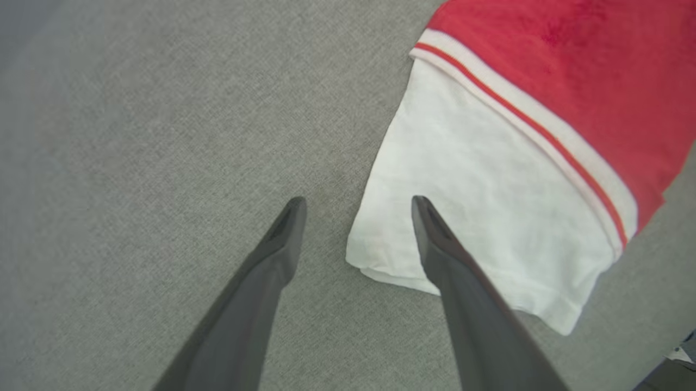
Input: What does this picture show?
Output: A robot gripper's two dark fingers are over a grey surface where a red and white piece of fabric is lying.
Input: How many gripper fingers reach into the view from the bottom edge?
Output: There are two gripper fingers.
Input: Find the distance between the white sleeve located at column 478, row 216 and the camera. Report lengths in centimetres.
Output: 14.2
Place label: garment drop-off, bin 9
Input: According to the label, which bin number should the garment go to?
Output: The garment should go to bin 9.
Input: Give the 3D distance separating the point at column 108, row 367 and the white sleeve located at column 478, row 216. Report lengths in centimetres.
Output: 24.0
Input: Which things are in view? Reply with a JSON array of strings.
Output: ["red and white fabric", "grey surface", "gripper fingers"]
Input: Does the point at column 501, row 143 lie beyond 7 cm of the camera? (Y/N)
Output: Y
